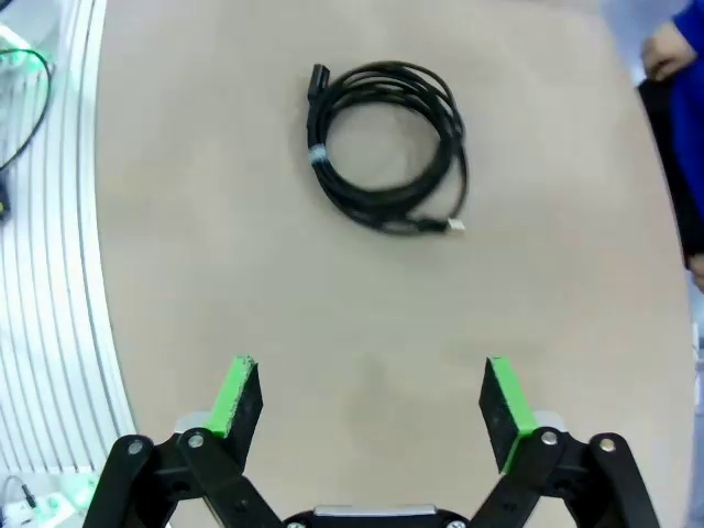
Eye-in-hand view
How far does the camera sit from the spot at (559, 275)? Use centimetres.
About 33.3 cm
For the spot at (431, 431) and the spot at (185, 487), whose distance to the camera is larger?
The spot at (431, 431)
how far the spot at (108, 66) from the spot at (185, 487)
Use centimetres.
About 38.3 cm
What's the distance to the spot at (204, 208) from the camera position? Use centimetres.
About 30.0 cm
